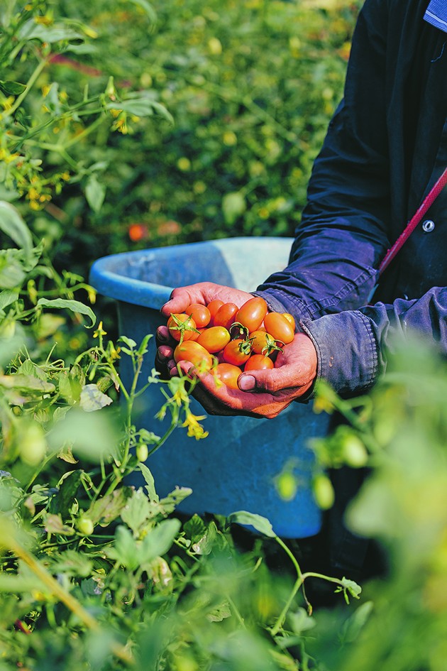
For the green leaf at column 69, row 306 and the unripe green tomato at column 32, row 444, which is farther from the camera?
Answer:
green leaf
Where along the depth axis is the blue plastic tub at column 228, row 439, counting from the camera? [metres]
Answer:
1.561
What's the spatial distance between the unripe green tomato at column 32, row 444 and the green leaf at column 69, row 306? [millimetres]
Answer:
287
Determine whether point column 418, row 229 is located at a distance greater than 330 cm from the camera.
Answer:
no
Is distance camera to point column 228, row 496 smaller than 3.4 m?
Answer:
yes
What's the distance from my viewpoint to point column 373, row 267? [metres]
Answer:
1.532
